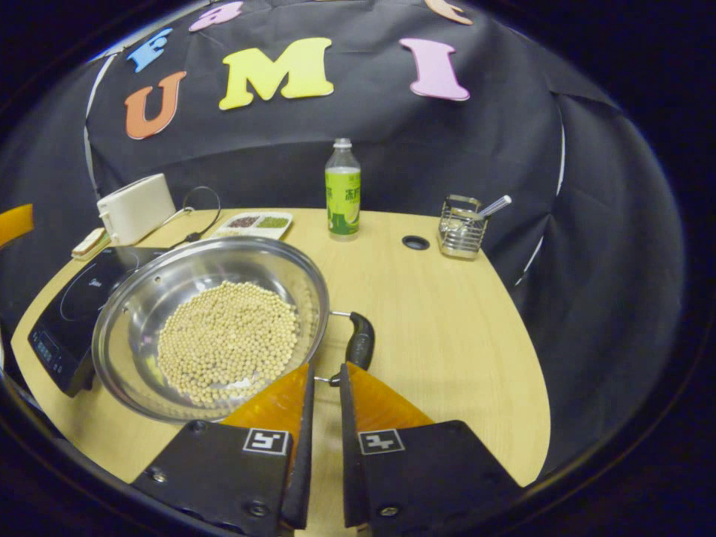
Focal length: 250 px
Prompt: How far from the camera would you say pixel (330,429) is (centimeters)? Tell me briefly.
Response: The camera sees pixel (330,429) at a depth of 16.6 cm.

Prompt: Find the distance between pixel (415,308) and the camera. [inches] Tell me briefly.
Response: In camera coordinates, pixel (415,308) has a depth of 12.2 in.

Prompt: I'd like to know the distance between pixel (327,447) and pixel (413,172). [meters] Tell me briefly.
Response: In the real scene, pixel (327,447) and pixel (413,172) are separated by 0.716 m, point to point.

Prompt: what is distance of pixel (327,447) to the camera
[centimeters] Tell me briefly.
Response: The depth of pixel (327,447) is 14.9 cm.

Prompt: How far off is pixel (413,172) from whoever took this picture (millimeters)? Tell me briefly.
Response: The distance from the camera to pixel (413,172) is 638 mm.

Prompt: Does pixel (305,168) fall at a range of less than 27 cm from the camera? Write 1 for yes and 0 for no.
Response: 0

